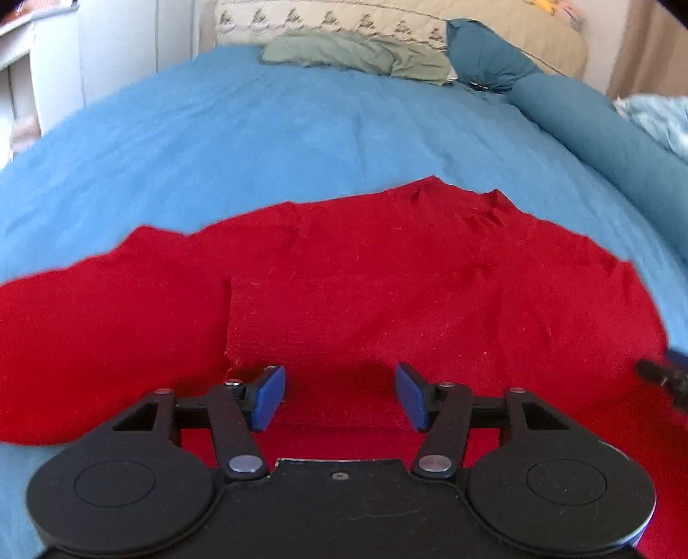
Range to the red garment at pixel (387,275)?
20.7 centimetres
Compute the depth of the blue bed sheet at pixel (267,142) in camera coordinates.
34.4 centimetres
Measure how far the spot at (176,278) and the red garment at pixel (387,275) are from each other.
13.5 centimetres
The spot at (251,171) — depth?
29.0 centimetres
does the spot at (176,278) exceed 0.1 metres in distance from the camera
yes
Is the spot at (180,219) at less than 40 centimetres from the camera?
yes
